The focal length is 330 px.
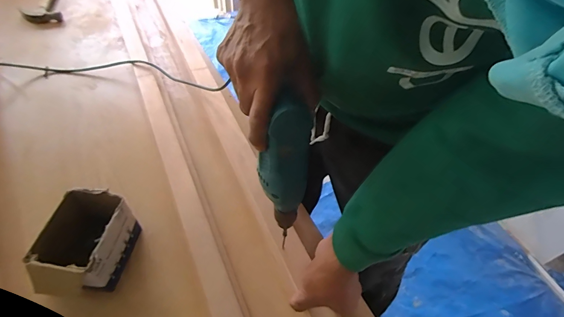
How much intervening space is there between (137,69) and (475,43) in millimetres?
809

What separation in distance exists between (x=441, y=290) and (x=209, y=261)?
951mm

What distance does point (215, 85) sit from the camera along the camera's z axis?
0.784 metres

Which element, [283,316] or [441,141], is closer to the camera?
[441,141]

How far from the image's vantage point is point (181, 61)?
0.954 metres

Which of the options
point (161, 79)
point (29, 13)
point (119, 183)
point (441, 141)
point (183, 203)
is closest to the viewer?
point (441, 141)

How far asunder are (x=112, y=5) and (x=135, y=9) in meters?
0.066

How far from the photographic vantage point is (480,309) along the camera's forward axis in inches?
43.72

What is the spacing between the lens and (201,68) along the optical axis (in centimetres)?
82.0

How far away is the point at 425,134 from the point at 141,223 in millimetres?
520

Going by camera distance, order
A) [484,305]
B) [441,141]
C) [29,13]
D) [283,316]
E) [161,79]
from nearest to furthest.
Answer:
[441,141], [283,316], [161,79], [29,13], [484,305]

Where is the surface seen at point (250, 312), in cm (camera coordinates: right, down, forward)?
(-5.0, 24.1, 51.4)

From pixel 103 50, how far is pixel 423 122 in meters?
0.949

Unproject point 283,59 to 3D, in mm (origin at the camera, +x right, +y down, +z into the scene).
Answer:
(2, -98, 322)

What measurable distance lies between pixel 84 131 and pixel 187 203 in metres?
0.377

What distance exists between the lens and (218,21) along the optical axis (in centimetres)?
232.7

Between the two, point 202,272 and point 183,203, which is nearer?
point 202,272

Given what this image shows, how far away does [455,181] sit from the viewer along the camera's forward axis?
273 mm

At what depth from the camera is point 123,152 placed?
739 millimetres

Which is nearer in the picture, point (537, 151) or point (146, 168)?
point (537, 151)

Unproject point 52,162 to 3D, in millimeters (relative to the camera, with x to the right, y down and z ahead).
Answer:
(-495, 8, 708)

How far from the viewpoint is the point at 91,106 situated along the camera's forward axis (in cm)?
82.1

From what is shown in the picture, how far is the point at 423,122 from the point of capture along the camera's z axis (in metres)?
0.303
